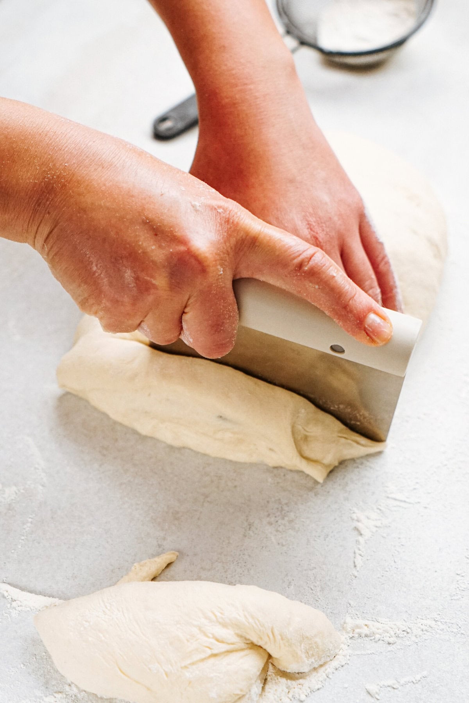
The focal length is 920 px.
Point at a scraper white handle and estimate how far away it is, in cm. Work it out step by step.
Position in the image: (321, 326)
Endpoints: (236, 299), (410, 354)
Size in pixels = sqrt((410 - 236)**2 + (354 - 299)**2) = 182 px
Real size ~ 9.1 cm
Depth = focal length * real size / size in pixels = 920 * 9.1 / 182 = 46.0 cm
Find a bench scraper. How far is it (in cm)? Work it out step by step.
Position in the image: (318, 356)
Endpoints: (151, 344), (400, 390)
Size in pixels = sqrt((400 - 151)**2 + (390 - 344)**2) = 253 px
Real size ~ 13.8 cm
Depth = focal length * real size / size in pixels = 920 * 13.8 / 253 = 50.2 cm
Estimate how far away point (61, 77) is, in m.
0.752
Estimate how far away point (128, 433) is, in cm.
57.9
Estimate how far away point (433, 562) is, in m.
0.529
